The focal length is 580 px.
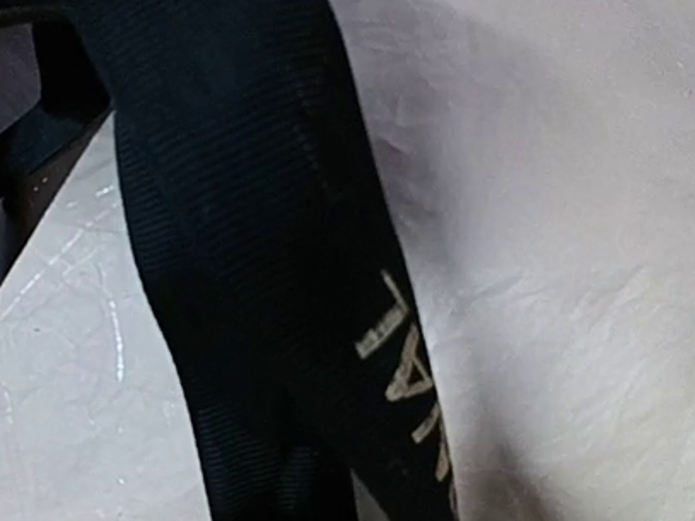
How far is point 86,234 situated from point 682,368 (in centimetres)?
11.8

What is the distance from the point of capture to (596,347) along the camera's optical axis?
9.2 centimetres

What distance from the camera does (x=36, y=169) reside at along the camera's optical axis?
23.3 cm

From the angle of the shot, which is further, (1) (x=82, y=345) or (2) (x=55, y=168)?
(2) (x=55, y=168)

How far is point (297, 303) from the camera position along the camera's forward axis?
0.065 meters

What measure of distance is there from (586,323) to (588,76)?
0.048 meters

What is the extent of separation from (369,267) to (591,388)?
49 mm

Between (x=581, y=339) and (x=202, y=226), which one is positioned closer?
(x=202, y=226)

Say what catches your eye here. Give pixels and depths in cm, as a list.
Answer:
- ribbon (248, 294): 6.4 cm

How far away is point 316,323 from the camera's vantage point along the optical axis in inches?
2.63

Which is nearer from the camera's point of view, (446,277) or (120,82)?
(120,82)

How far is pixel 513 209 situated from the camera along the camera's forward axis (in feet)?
0.331

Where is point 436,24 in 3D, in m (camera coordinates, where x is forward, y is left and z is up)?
(0.111, -0.019, 0.048)

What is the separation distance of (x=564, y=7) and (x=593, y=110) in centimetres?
2.4

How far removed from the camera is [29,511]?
11.8 centimetres

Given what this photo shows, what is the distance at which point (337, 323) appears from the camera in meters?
0.068

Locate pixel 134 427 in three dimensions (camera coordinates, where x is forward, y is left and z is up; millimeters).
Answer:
(113, 45, -36)

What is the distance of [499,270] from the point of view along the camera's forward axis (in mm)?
99
